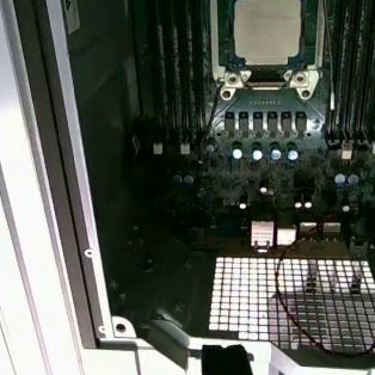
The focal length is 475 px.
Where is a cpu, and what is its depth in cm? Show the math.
Position in the image: (267, 30)
Edges: (233, 27), (301, 27)
Span in the image = 301 - 233 = 68 px
True span: about 4.4 cm
Depth = focal length * true span / span in the image = 475 * 4.4 / 68 = 30.7 cm
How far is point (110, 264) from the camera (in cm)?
28.6
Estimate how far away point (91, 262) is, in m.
0.234
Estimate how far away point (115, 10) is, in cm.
29.3
